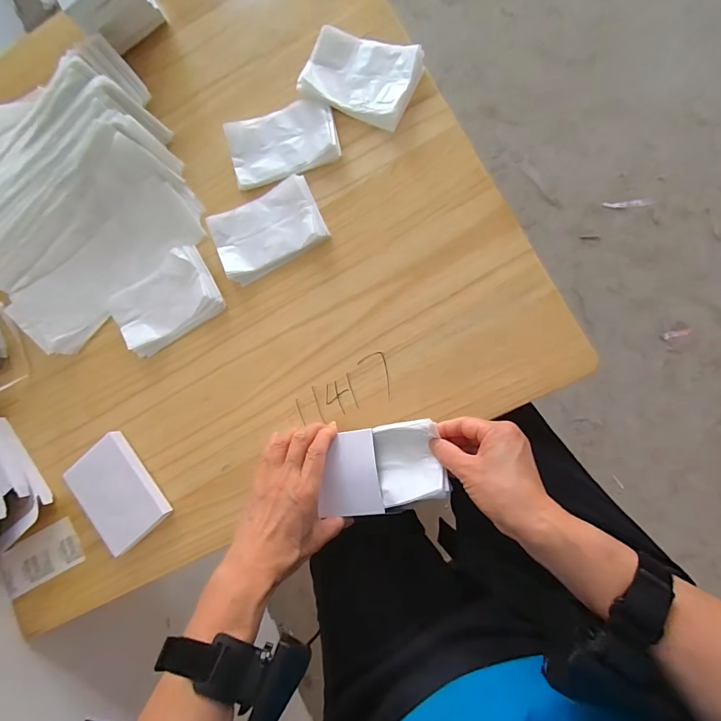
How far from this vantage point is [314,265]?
0.465m

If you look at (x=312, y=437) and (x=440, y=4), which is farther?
(x=440, y=4)

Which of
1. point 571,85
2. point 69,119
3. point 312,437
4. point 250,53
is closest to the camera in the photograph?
point 312,437

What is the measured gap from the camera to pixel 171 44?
510 mm

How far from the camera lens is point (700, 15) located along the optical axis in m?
0.834

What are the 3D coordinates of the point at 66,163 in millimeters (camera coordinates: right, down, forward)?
(-337, -227, 454)

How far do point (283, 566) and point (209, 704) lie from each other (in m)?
0.095

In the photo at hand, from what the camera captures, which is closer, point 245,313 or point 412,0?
point 245,313

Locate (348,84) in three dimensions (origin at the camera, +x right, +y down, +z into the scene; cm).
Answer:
(-1.4, -32.0, 45.9)

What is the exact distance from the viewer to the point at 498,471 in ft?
1.012

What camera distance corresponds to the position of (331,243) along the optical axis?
462 millimetres

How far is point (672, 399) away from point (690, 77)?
70.6 centimetres

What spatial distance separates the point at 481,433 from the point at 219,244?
36.4cm

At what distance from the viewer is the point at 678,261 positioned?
2.760 ft

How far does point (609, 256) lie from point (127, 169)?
0.878 m

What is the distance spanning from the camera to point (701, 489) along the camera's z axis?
771 mm

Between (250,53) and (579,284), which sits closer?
(250,53)

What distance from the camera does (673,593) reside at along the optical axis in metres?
0.246

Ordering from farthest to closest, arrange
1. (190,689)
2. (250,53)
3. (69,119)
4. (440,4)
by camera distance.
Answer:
(440,4), (250,53), (69,119), (190,689)

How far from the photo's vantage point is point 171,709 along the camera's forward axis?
265 mm

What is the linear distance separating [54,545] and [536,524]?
568 millimetres

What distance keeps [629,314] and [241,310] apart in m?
0.789

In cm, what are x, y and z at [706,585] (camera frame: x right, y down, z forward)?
(65.5, 42.6, 74.8)
